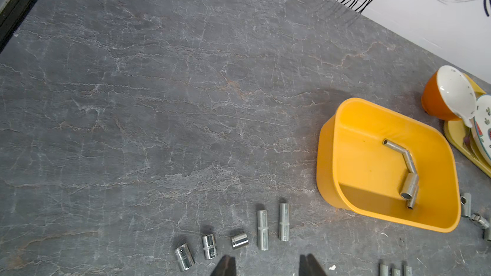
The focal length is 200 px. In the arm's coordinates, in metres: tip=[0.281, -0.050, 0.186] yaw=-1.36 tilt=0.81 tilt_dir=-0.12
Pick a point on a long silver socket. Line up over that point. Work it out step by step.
Long silver socket: at (285, 208)
Spot straight below the gripper: (222, 231)
Error right in the image ≈ 0.086 m
Error up in the image ≈ 0.026 m
Image right, in the arm's axes = (cos(yaw), sin(yaw)) = (cos(-1.36), sin(-1.36)) = (0.209, -0.978)
Image up, in the arm's axes = (-sin(yaw), cos(yaw)) = (0.978, 0.209)
Move = error right × image right + error up × image up = 0.086 × (0.209, -0.978) + 0.026 × (0.978, 0.209) = (0.043, -0.079) m
Goal = tip + move = (0.281, -0.050) + (0.043, -0.079) = (0.324, -0.129) m
Length of the move = √(0.043² + (-0.079)²) = 0.090 m
Lined up before the move (within 0.02 m)? 0.090 ≥ 0.02, so no
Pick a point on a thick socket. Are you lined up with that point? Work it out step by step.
Thick socket: at (185, 261)
Spot straight below the gripper: (222, 231)
Error right in the image ≈ -0.042 m
Error up in the image ≈ -0.030 m
Image right, in the arm's axes = (cos(yaw), sin(yaw)) = (cos(-1.36), sin(-1.36)) = (0.209, -0.978)
Image up, in the arm's axes = (-sin(yaw), cos(yaw)) = (0.978, 0.209)
Move = error right × image right + error up × image up = -0.042 × (0.209, -0.978) + (-0.030) × (0.978, 0.209) = (-0.038, 0.035) m
Goal = tip + move = (0.281, -0.050) + (-0.038, 0.035) = (0.243, -0.015) m
Length of the move = √((-0.038)² + 0.035²) = 0.052 m
Lined up (within 0.02 m)? 0.052 ≥ 0.02, so no
